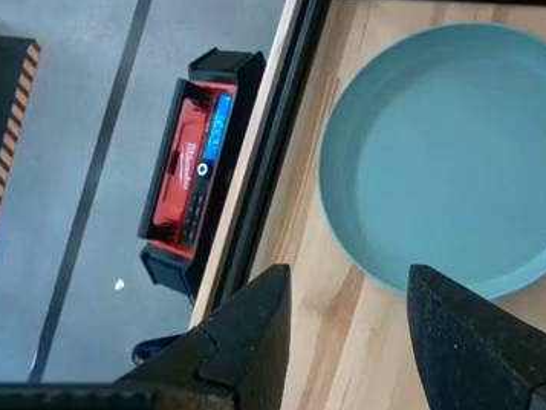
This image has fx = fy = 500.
| forward distance from the gripper tips along the approach axis to the pale teal plate seen at (461, 150) | 0.233 meters |
| left or right from the gripper to the pale teal plate seen at (461, 150) | right |
